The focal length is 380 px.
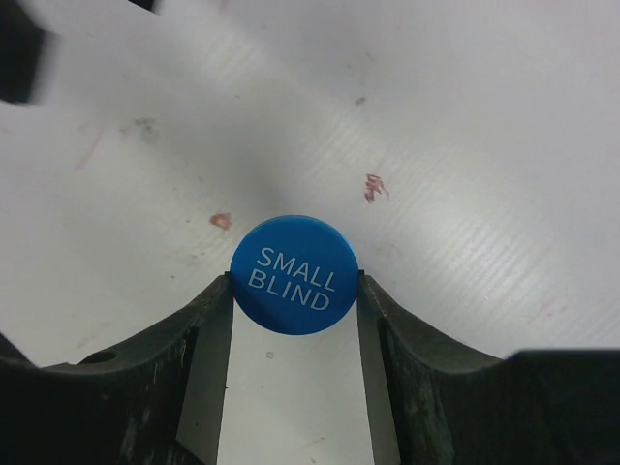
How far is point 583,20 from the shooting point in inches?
7.92

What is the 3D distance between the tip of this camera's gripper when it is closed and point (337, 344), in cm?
9.1

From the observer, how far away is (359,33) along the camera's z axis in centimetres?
21.4

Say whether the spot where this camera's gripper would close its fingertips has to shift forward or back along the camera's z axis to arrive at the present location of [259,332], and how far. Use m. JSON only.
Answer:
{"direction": "forward", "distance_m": 0.081}

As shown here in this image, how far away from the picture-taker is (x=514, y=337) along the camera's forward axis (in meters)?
0.214

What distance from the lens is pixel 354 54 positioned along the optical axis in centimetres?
21.5

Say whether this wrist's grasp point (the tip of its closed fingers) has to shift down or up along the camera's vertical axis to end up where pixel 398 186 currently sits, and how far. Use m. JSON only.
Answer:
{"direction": "up", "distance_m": 0.047}

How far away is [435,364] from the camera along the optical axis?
6.4 centimetres

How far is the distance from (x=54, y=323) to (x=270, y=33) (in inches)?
8.94

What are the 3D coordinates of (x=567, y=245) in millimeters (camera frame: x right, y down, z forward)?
(141, 6, 208)

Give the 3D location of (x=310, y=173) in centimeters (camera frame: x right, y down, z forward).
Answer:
(-0.1, -3.5, 22.1)

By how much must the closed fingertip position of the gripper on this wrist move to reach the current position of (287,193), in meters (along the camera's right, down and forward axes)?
(-0.009, -0.044, 0.074)

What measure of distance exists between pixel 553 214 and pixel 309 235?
15.2 cm

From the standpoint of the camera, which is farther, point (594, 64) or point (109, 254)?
point (109, 254)

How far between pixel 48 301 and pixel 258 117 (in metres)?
0.180

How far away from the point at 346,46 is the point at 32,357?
0.279 metres

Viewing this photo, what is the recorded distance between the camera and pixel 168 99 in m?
0.228

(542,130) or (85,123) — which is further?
(85,123)

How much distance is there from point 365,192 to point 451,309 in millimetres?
83

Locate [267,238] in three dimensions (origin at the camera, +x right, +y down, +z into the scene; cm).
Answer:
(-1.6, 0.2, 13.9)

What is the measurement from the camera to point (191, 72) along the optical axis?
0.739 feet

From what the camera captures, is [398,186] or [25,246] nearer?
[398,186]

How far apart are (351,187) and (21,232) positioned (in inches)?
8.40

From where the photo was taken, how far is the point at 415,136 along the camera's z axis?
21.4 centimetres

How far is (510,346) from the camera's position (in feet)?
0.704
